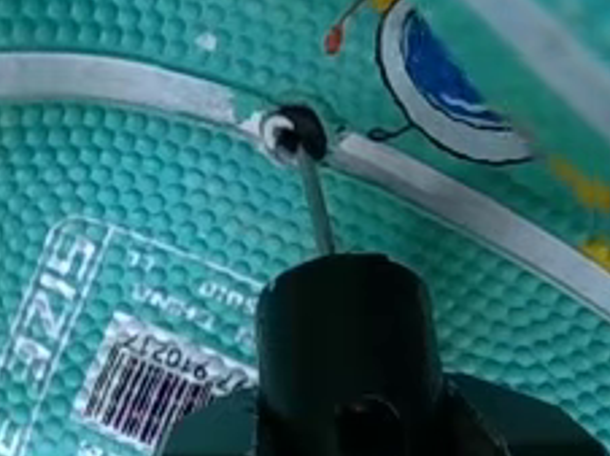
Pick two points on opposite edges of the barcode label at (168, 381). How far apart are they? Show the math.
True span ~ 1.5 cm
Opposite edges: (141, 447), (186, 340)
Span in the image = sqrt((186 - 141)**2 + (447 - 340)**2) = 116 px
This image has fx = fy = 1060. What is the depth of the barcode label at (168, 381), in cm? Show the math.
Depth = focal length * true span / span in the image = 1060 * 1.5 / 116 = 13.7 cm
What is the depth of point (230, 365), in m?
0.129
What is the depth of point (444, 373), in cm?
9.9
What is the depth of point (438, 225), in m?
0.115
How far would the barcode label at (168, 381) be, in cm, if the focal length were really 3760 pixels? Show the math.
Depth = focal length * true span / span in the image = 3760 * 1.5 / 116 = 48.6 cm
